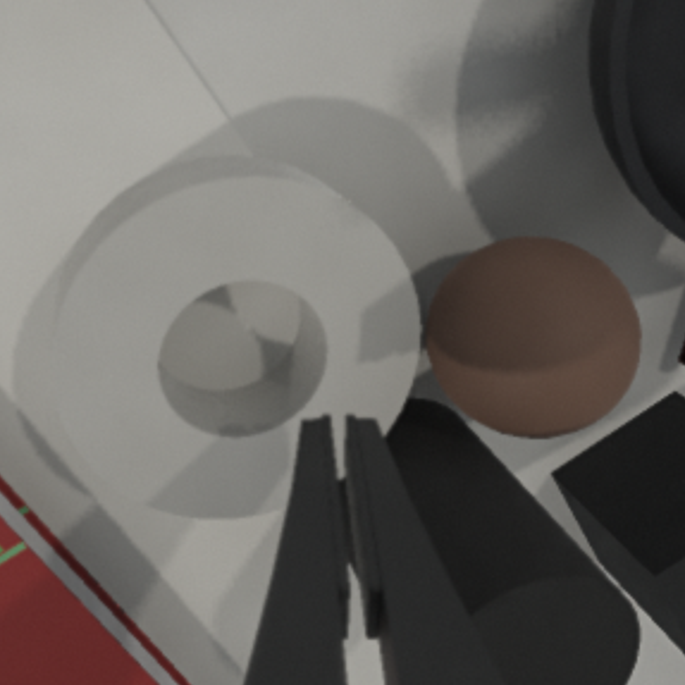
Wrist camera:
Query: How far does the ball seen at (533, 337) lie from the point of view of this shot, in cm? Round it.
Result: 14 centimetres
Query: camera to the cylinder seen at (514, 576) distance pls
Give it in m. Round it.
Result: 0.13 metres
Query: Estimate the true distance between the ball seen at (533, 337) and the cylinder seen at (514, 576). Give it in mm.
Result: 39 millimetres
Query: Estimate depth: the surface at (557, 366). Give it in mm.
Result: 139 millimetres
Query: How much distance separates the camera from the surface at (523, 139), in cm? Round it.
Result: 16 centimetres
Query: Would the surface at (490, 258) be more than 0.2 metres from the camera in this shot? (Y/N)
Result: N
